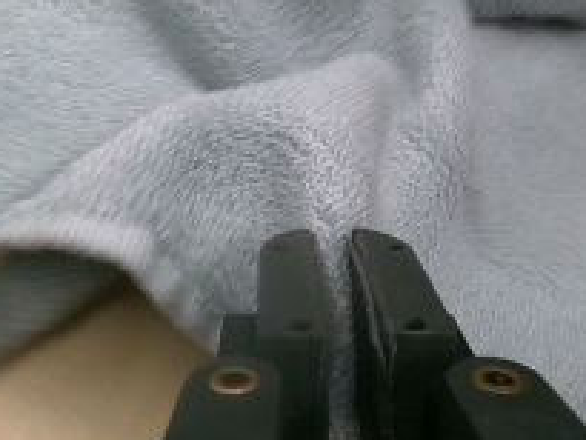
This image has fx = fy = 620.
[request] Hey, which is nearer the camera, point (198, 204) or point (410, 418)?
[reply] point (410, 418)
[request] Hey, which is nearer the camera, point (458, 352) or point (524, 155)?
[reply] point (458, 352)
[request] Hey, which is nearer the camera, point (64, 138) or point (538, 178)?
[reply] point (64, 138)
